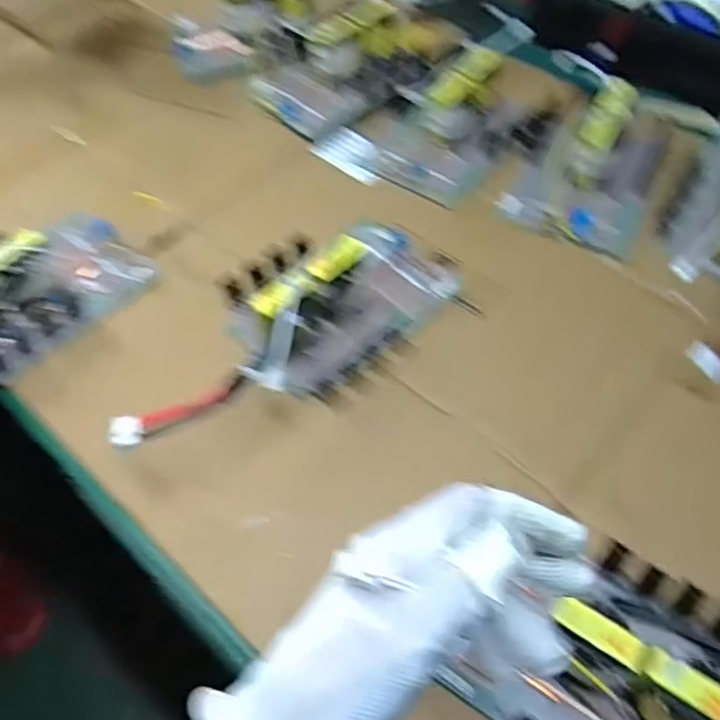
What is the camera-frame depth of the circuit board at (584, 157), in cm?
59.8
